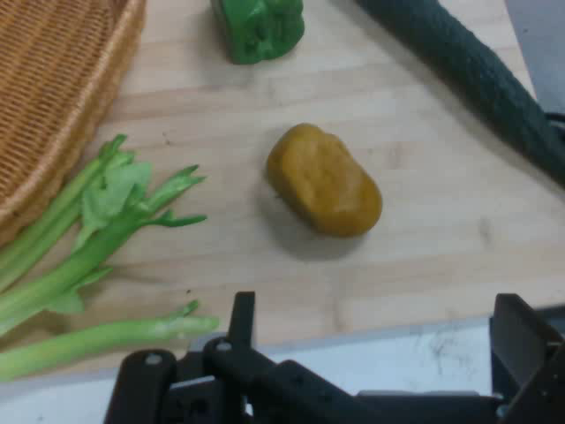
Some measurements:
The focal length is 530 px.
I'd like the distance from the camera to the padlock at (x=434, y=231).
No padlock in view, so I can't say.
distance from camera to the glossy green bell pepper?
16.1 inches, roughly.
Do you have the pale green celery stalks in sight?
yes
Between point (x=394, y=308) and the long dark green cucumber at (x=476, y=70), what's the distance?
About 7.7 inches.
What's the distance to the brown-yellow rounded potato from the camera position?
Somewhere near 14.4 inches.
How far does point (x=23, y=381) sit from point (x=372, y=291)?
That's roughly 9.7 inches.
